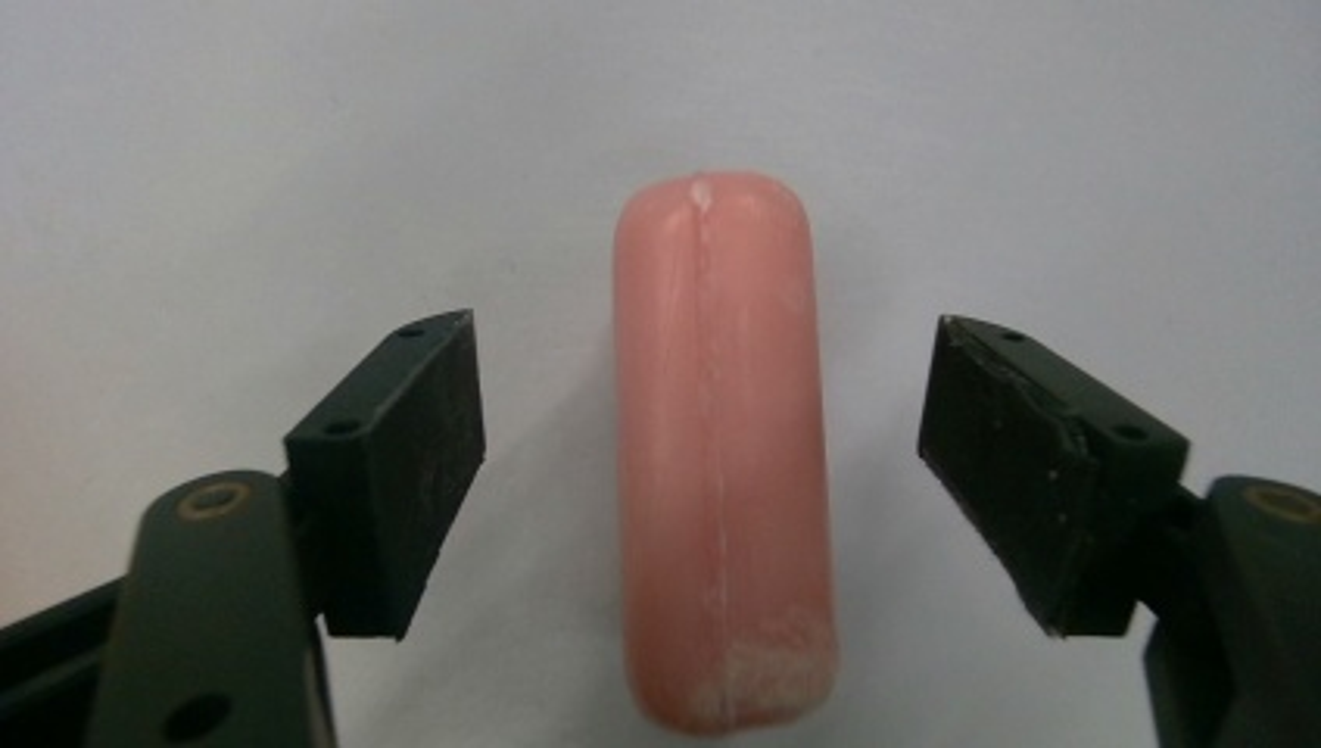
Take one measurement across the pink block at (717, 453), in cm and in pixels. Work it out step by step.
Actual size ≈ 2.8 cm
Edges: (620, 460), (822, 447)
Apparent size = √((822 - 620)² + (460 - 447)²) = 202 px
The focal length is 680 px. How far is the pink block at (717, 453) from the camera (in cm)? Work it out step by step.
Distance = focal length · actual size / apparent size = 680 · 2.8 / 202 = 9.4 cm
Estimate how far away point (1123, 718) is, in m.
0.14
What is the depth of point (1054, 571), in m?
0.08
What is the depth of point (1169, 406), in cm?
14.7
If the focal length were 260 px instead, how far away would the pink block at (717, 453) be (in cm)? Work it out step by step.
Distance = focal length · actual size / apparent size = 260 · 2.8 / 202 = 3.6 cm
